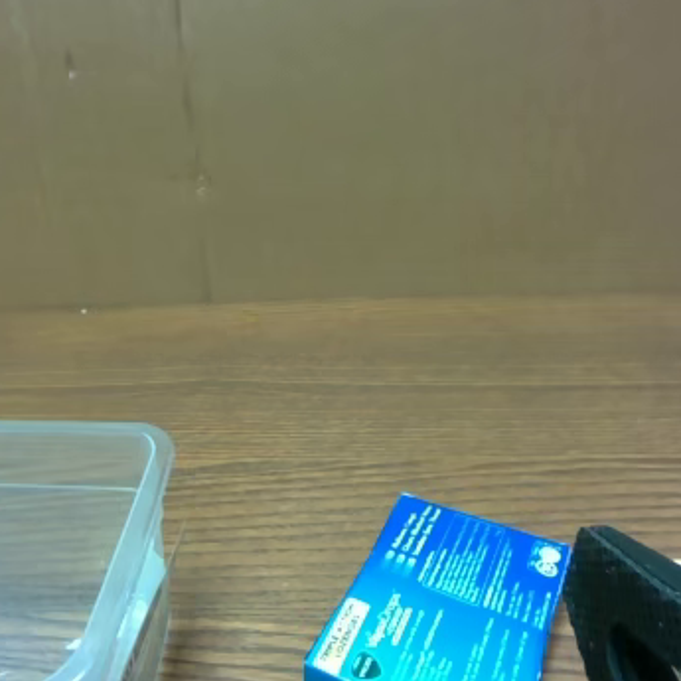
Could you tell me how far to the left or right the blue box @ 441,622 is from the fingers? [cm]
right by 7.6
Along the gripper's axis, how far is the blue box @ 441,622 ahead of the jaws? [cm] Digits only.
11.5
